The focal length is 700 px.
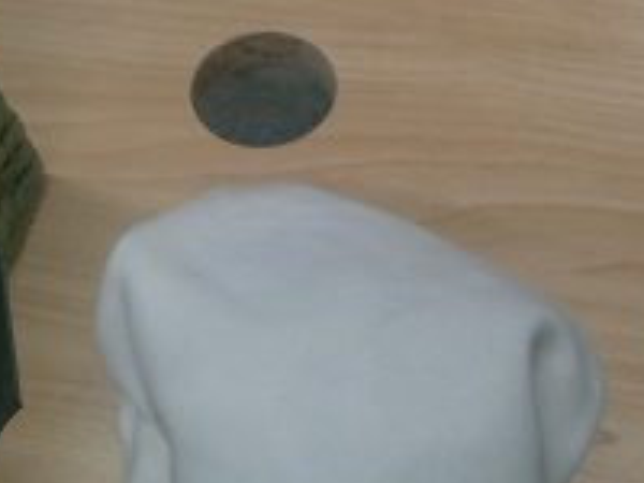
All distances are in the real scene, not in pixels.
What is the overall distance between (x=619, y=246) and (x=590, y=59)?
0.071 metres

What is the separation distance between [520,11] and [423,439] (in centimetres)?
19.2

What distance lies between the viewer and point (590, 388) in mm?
130

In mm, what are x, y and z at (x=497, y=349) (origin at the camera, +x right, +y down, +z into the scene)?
(29, 18, 118)

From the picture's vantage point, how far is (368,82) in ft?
0.788

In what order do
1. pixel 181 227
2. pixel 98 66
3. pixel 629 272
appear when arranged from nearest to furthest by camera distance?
1. pixel 181 227
2. pixel 629 272
3. pixel 98 66

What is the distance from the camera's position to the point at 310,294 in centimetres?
13.0

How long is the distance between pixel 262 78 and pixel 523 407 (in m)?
0.171

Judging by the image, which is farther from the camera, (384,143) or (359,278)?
(384,143)

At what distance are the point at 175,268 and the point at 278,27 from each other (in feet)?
0.465

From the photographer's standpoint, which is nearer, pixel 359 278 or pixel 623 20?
pixel 359 278

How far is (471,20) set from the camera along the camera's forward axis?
9.96 inches

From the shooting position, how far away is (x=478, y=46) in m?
0.247

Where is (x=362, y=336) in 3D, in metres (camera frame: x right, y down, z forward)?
(0.007, 0.016, 0.122)

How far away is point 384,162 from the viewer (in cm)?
22.5

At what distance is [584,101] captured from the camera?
0.237 m

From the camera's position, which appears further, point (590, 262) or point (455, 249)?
point (590, 262)

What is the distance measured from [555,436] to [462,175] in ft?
0.384

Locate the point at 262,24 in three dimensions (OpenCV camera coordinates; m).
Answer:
(-0.022, -0.079, 0.252)

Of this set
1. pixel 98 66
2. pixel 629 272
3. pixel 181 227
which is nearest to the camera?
pixel 181 227

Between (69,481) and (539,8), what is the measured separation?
0.219 m

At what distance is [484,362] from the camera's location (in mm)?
117

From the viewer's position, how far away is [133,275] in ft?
0.450
